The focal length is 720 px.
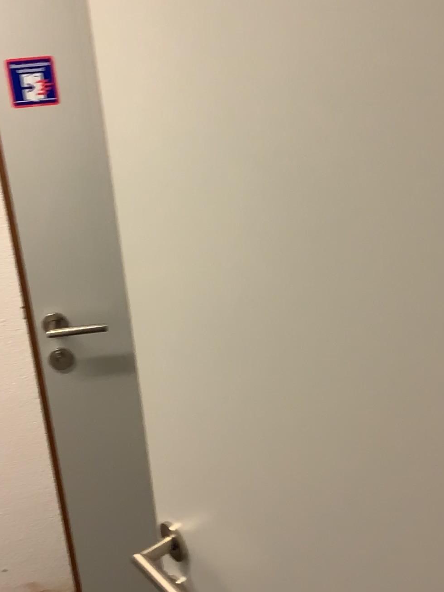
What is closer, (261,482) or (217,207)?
(217,207)

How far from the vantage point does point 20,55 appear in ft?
4.38

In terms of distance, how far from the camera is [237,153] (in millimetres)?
604

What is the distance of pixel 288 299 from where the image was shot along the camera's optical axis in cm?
61

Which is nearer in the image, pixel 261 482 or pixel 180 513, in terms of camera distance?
pixel 261 482

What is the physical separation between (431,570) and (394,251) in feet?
0.84

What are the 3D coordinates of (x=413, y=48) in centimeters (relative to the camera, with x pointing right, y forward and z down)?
(12, 44, -15)

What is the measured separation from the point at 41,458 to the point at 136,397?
488 millimetres

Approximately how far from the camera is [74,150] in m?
1.44

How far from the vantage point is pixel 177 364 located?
78 cm

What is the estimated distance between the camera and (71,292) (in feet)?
5.09

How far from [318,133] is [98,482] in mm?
1382

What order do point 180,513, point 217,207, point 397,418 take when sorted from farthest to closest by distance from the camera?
point 180,513 → point 217,207 → point 397,418

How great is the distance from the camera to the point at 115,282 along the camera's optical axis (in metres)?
1.57

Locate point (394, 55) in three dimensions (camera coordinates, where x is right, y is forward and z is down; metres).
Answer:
(0.11, 0.45, -0.15)

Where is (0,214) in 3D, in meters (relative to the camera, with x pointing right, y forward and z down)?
(-0.53, 1.70, -0.19)

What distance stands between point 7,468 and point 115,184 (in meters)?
1.45

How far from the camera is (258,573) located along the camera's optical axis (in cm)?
79

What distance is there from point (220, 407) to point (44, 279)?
0.89m

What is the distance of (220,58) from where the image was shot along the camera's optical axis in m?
0.58

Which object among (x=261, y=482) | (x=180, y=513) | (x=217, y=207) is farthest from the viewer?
(x=180, y=513)

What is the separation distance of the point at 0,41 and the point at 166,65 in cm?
83
